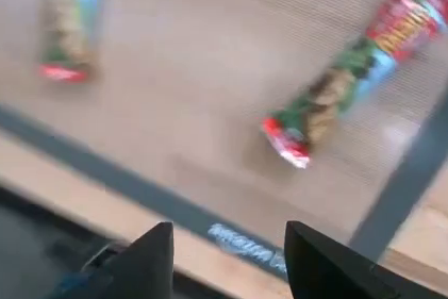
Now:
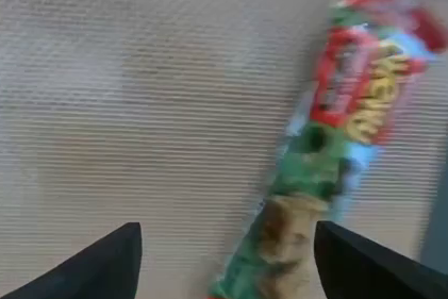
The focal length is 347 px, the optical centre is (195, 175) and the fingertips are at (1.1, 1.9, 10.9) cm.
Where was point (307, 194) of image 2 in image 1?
[346, 70]
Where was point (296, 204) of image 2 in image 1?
[338, 74]
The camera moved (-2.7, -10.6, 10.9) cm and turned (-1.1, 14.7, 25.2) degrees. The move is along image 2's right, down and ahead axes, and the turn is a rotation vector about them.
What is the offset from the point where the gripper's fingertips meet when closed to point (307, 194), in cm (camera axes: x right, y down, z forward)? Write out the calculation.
Match in image 1: (346, 70)
Lens distortion: small
With the camera's turn undone = (346, 70) rotated by (1.1, -14.7, -25.2) degrees = (196, 36)
Parallax in y = 36 - 194 = -158 px
Pixels from centre = 36 - 175 = -139 px
Depth = (focal length × move down - pixels from centre × move ahead) / parallax = (347 × (-10.6) - (-139) × 10.9) / (-158) = (-3678.2 - (-1515.1)) / (-158) = -2163.1 / (-158) = 13.7 cm
Right of the camera = (x - centre x) × depth / focal length = (307 - 195) × 13.7 / 347 = 4.4 cm
Down from the camera = (y - centre y) × depth / focal length = (194 - 175) × 13.7 / 347 = 0.8 cm
From the fingertips = (right, down, depth) - fingertips = (4.4, 0.8, 13.7) - (1.1, 1.9, 10.9) = (3.3, -1.1, 2.8) cm
Would closing now pinch that exact spot? no
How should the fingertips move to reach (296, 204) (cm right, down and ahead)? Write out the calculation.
Match in image 1: (338, 74)
Lens distortion: small
With the camera's turn undone = (338, 74) rotated by (1.1, -14.7, -25.2) degrees = (191, 42)
Parallax in y = 42 - 204 = -162 px
Pixels from centre = 42 - 175 = -133 px
Depth = (focal length × move down - pixels from centre × move ahead) / parallax = (347 × (-10.6) - (-133) × 10.9) / (-162) = (-3678.2 - (-1449.7)) / (-162) = -2228.5 / (-162) = 13.8 cm
Right of the camera = (x - centre x) × depth / focal length = (296 - 195) × 13.8 / 347 = 4.0 cm
Down from the camera = (y - centre y) × depth / focal length = (204 - 175) × 13.8 / 347 = 1.2 cm
From the fingertips = (right, down, depth) - fingertips = (4.0, 1.2, 13.8) - (1.1, 1.9, 10.9) = (2.9, -0.7, 2.9) cm
Would closing now pinch that exact spot? no
